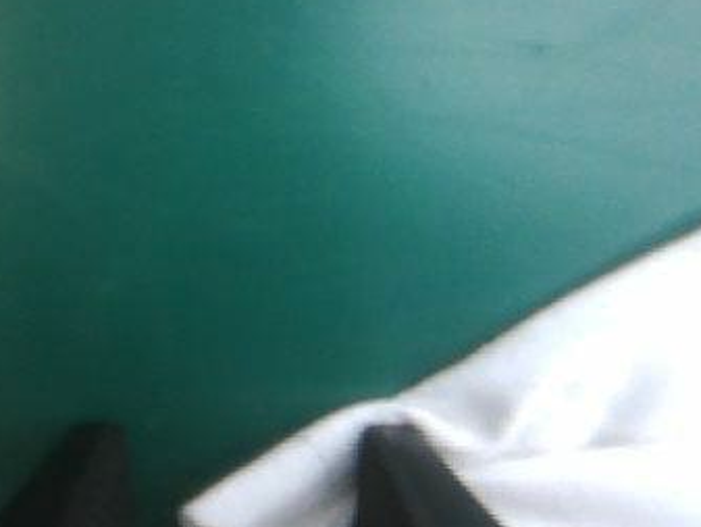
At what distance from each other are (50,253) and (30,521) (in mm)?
28

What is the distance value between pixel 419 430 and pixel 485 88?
1.49 inches

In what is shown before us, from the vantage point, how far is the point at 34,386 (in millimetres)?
110

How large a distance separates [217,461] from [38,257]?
0.03 m

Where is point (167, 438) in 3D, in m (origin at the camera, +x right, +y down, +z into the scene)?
(-0.020, 0.019, 0.114)

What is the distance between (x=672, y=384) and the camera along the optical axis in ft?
0.38

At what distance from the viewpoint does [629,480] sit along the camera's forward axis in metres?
0.12

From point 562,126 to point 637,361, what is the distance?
28 mm

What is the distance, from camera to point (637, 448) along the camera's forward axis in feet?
0.39

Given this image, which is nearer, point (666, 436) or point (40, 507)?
point (40, 507)

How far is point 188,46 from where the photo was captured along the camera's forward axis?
3.81 inches

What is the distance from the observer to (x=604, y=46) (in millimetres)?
102

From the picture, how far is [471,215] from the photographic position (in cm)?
10.7

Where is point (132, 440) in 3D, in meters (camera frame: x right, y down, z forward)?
(-0.024, 0.020, 0.114)

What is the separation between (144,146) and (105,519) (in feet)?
0.12

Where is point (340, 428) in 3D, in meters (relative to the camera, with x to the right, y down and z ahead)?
(-0.001, 0.018, 0.114)

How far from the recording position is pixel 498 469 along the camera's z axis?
118mm

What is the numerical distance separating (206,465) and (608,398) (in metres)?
0.04

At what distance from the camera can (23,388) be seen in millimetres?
110
